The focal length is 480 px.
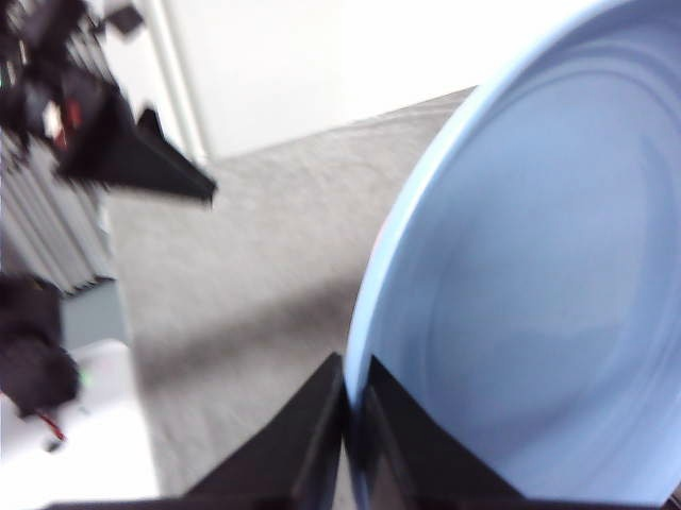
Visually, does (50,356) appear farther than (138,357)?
No

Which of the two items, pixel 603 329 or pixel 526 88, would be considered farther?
pixel 603 329

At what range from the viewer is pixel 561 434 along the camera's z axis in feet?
0.638

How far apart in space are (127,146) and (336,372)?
0.227 meters

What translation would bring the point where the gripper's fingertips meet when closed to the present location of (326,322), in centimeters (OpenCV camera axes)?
(-2.8, 5.2, 44.3)

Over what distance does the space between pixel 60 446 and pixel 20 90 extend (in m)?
0.354

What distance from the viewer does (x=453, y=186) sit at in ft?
0.459

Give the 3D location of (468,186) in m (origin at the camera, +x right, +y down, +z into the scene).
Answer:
(0.036, -0.020, 0.144)

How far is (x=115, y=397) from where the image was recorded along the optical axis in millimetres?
502

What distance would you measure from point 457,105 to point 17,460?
2.846ft

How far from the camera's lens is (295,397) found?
9.6 cm

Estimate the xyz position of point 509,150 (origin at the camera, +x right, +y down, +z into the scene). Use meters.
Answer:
(0.049, -0.032, 0.147)

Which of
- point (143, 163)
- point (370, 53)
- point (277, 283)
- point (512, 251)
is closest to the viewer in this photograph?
point (512, 251)

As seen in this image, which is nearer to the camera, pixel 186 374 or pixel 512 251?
pixel 512 251

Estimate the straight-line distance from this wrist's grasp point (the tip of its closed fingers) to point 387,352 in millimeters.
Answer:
21

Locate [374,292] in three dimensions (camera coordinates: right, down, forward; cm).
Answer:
(0.6, 0.9, 10.8)

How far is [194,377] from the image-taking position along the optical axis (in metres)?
0.518

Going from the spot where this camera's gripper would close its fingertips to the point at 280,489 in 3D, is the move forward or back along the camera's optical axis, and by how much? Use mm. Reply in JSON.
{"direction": "back", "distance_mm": 55}

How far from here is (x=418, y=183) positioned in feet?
0.349

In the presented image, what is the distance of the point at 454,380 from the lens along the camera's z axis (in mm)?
165

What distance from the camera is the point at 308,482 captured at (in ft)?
0.249

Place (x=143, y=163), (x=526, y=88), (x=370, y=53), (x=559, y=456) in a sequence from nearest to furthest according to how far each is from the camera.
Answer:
(x=526, y=88) < (x=559, y=456) < (x=143, y=163) < (x=370, y=53)

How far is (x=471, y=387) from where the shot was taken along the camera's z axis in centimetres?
16.9

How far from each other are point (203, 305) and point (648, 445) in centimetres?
49.6

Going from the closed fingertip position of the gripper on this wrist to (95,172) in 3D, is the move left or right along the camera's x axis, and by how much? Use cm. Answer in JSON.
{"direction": "left", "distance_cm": 14.6}

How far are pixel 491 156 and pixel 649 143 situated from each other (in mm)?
75

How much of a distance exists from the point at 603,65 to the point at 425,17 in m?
0.835
